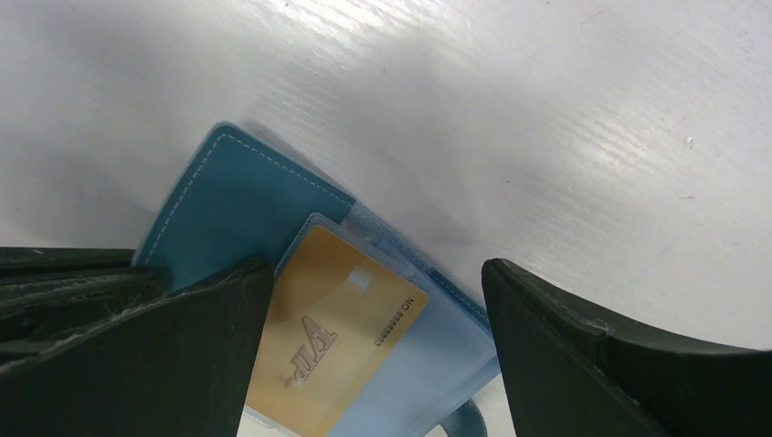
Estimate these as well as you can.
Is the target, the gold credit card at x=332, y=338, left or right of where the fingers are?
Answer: left
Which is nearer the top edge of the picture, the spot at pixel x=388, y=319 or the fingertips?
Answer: the fingertips
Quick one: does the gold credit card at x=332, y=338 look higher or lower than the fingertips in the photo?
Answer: lower
